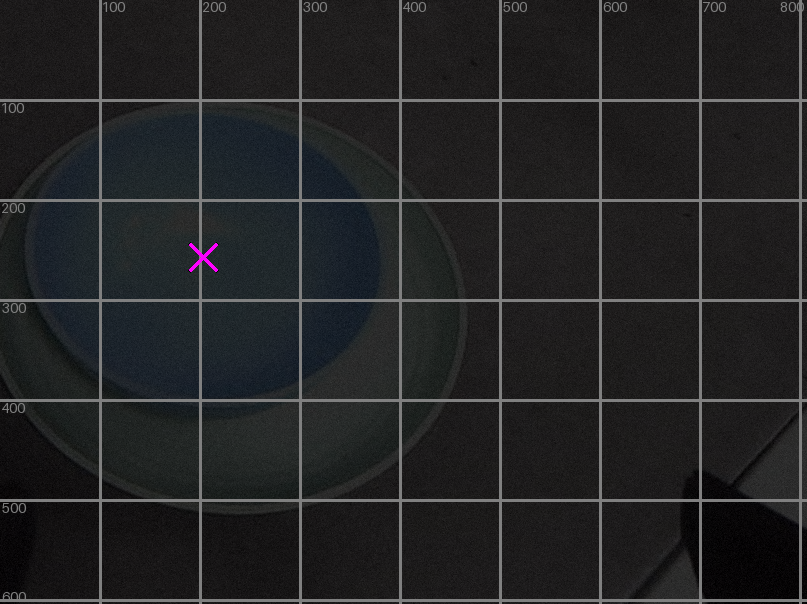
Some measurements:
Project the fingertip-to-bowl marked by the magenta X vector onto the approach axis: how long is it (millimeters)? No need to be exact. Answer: 275
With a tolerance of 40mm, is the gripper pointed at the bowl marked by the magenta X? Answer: No
